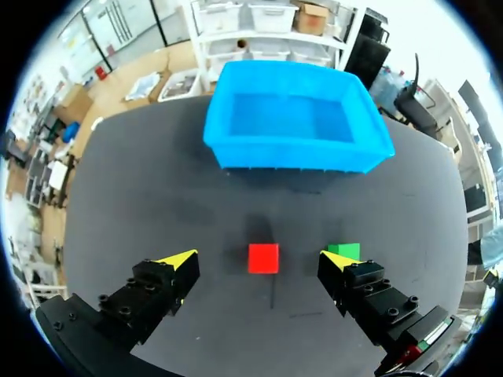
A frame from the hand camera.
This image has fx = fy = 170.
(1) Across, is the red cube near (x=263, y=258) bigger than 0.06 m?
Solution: no
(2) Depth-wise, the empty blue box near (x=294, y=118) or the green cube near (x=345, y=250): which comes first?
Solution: the green cube
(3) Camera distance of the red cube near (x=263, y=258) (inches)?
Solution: approximately 6.3 in
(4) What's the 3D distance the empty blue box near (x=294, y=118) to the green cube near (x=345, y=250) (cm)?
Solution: approximately 20.9 cm
